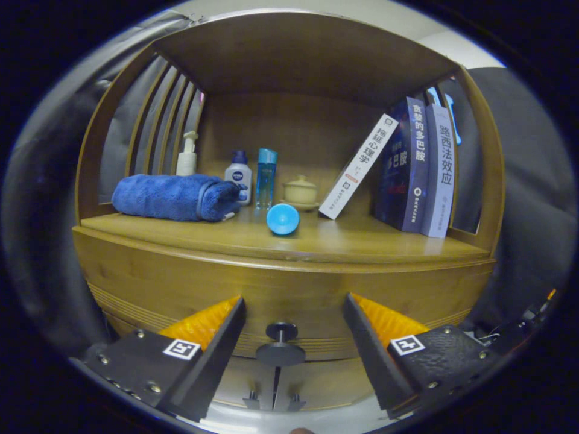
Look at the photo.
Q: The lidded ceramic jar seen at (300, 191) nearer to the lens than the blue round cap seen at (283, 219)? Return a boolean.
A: false
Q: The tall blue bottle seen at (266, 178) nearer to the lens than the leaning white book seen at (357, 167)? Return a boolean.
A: false
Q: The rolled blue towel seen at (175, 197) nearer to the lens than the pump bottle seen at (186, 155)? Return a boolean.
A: true
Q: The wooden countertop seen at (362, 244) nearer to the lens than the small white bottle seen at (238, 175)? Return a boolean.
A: true
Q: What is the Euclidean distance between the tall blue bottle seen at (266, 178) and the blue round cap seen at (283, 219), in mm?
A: 247 mm
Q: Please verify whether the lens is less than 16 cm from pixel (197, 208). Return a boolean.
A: false
